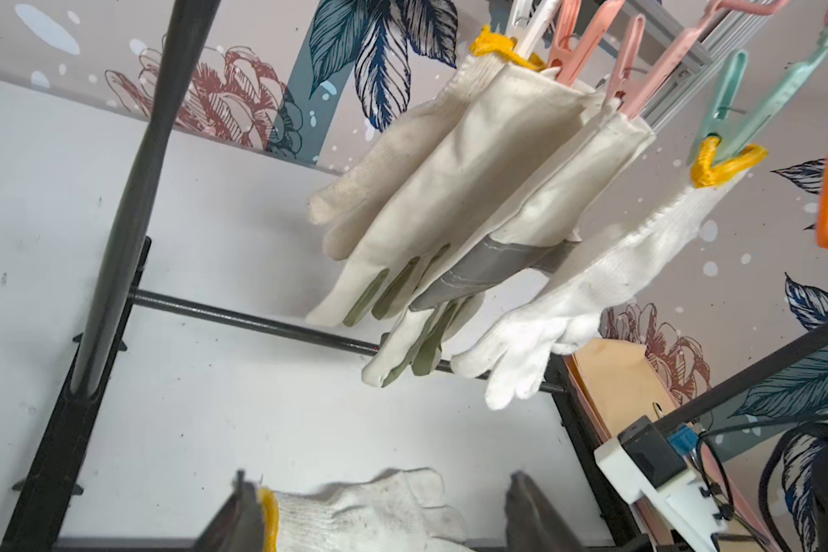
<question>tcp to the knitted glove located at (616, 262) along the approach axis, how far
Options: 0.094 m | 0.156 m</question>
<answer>0.156 m</answer>
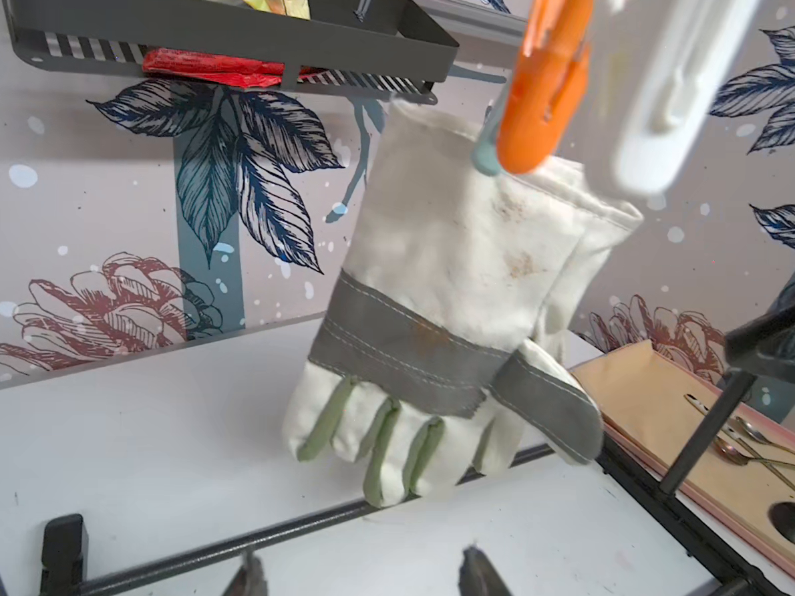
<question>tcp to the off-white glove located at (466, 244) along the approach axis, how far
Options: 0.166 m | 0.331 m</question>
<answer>0.166 m</answer>
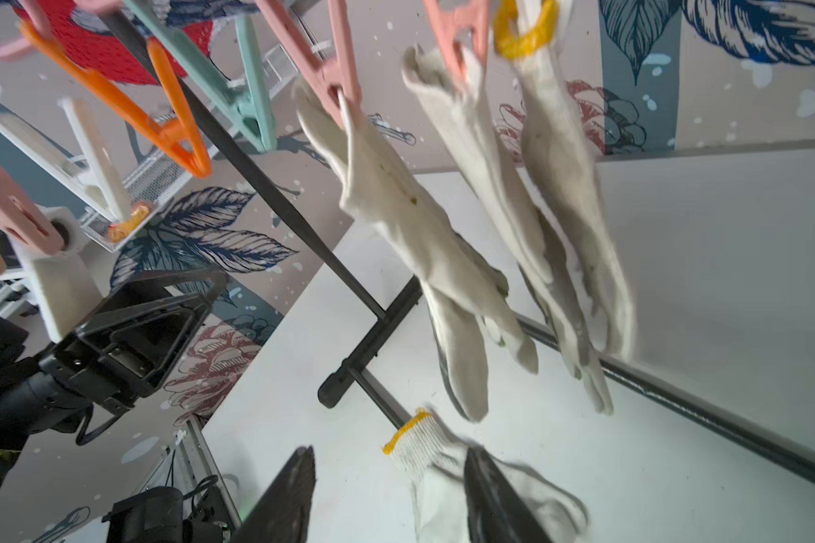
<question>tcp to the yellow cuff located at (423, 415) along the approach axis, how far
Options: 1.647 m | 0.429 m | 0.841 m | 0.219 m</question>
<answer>0.219 m</answer>
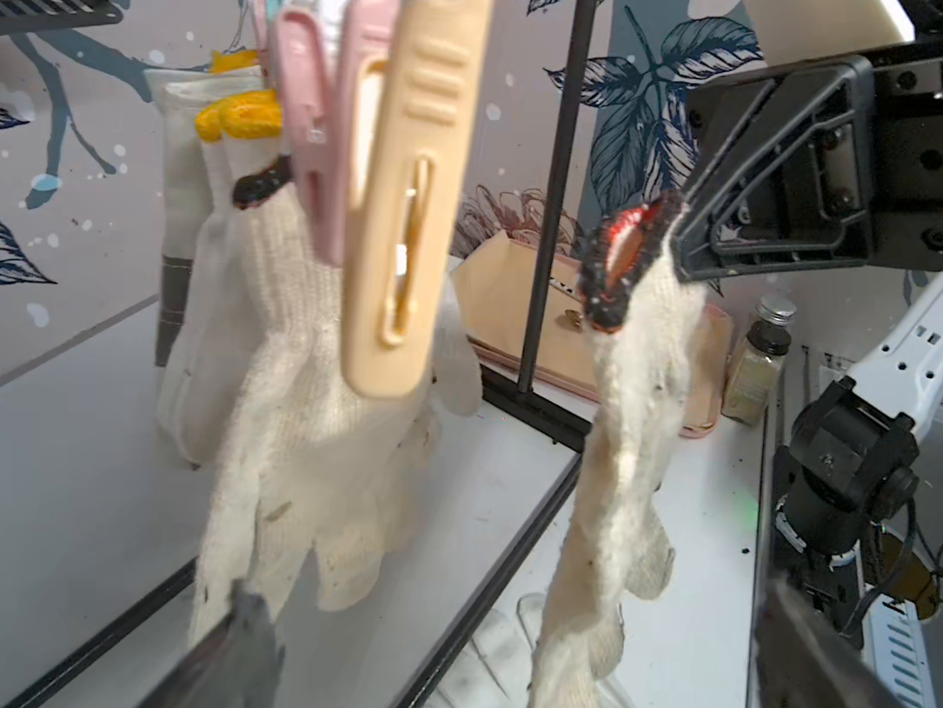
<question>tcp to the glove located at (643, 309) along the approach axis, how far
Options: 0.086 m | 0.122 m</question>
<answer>0.086 m</answer>
